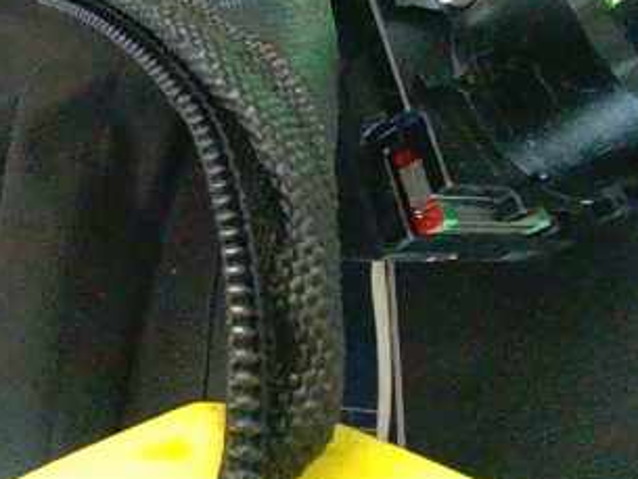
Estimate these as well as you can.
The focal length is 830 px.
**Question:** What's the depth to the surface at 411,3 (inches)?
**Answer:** 7.7 in.

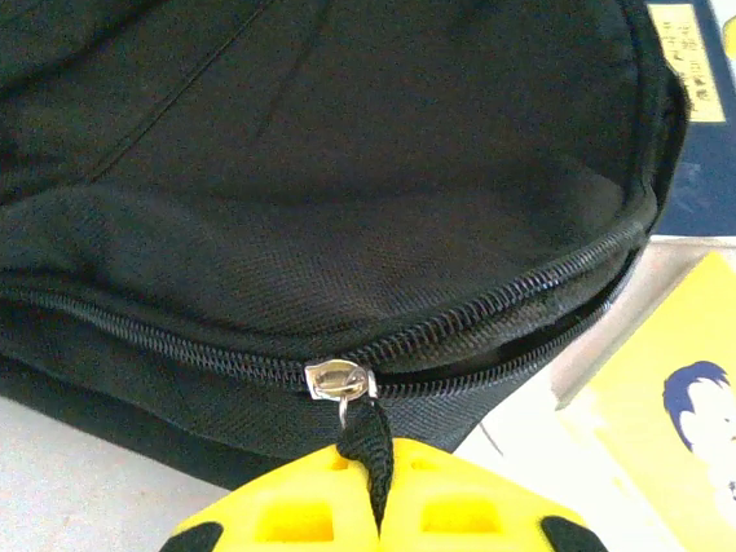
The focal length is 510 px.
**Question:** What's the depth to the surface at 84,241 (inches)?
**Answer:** 5.7 in.

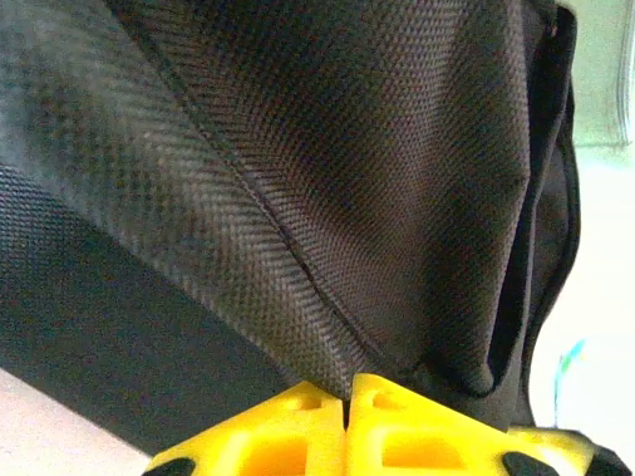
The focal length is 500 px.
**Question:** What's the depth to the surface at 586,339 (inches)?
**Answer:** 26.0 in.

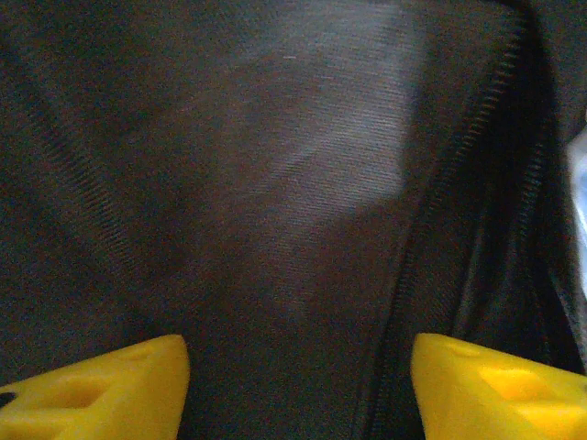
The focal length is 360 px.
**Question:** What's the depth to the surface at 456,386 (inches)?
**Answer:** 2.7 in.

